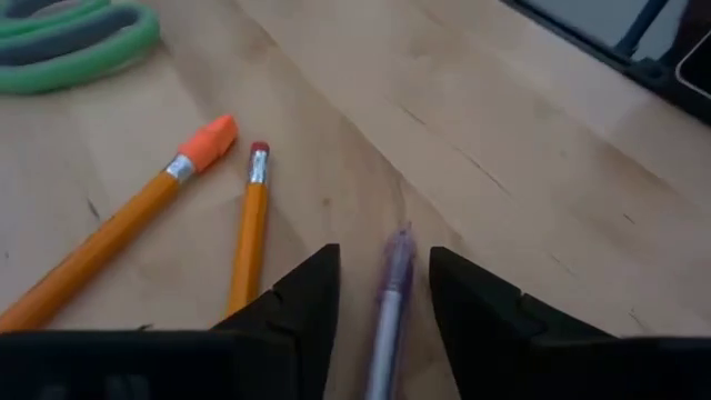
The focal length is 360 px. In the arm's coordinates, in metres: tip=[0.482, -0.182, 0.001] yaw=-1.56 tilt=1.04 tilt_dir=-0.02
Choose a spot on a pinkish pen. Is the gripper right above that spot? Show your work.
Pinkish pen: at (388, 317)
Where the gripper would land: (389, 271)
Gap right in the picture ≈ -0.001 m
Gap up in the picture ≈ -0.015 m
Picture right, in the arm's axes = (cos(yaw), sin(yaw)) = (cos(-1.56), sin(-1.56)) = (0.011, -1.000)
Picture up, in the arm's axes = (-sin(yaw), cos(yaw)) = (1.000, 0.011)
Move = gap right × picture right + gap up × picture up = -0.001 × (0.011, -1.000) + (-0.015) × (1.000, 0.011) = (-0.015, 0.001) m
Target = tip + move = (0.482, -0.182) + (-0.015, 0.001) = (0.467, -0.181) m
Distance to move = √((-0.015)² + 0.001²) = 0.015 m
Lined up (within 0.02 m)? 0.015 < 0.02, so yes
